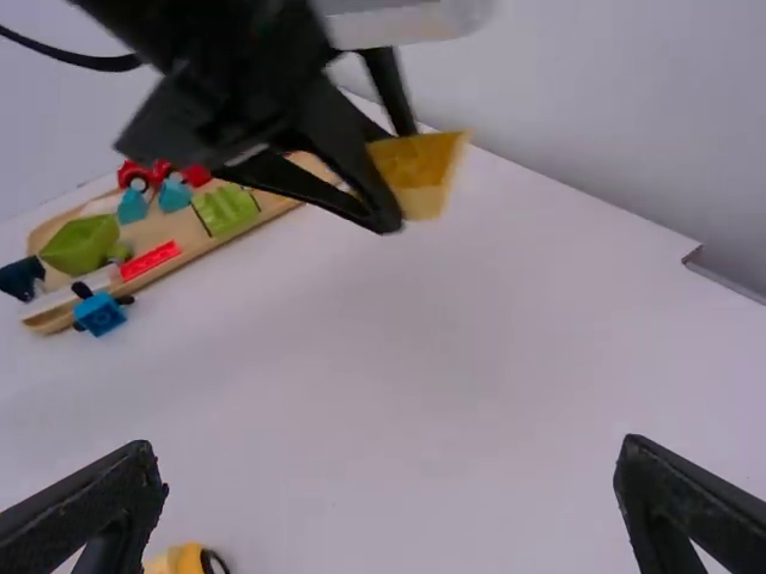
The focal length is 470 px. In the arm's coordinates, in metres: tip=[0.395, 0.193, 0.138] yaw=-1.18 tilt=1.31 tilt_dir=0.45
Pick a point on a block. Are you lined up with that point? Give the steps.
Block: pixel (421, 169)
Where the gripper would land, going straight down: below the image
Gap right in the image ≈ 0.014 m
Gap up in the image ≈ 0.123 m
Image right, in the arm's axes = (cos(yaw), sin(yaw)) = (cos(-1.18), sin(-1.18)) = (0.381, -0.925)
Image up, in the arm's axes = (-sin(yaw), cos(yaw)) = (0.925, 0.381)
Move = gap right × image right + gap up × image up = 0.014 × (0.381, -0.925) + 0.123 × (0.925, 0.381) = (0.119, 0.034) m
Target = tip + move = (0.395, 0.193) + (0.119, 0.034) = (0.514, 0.227) m
Distance to move = √(0.119² + 0.034²) = 0.124 m
Lined up (within 0.02 m)? 0.124 ≥ 0.02, so no
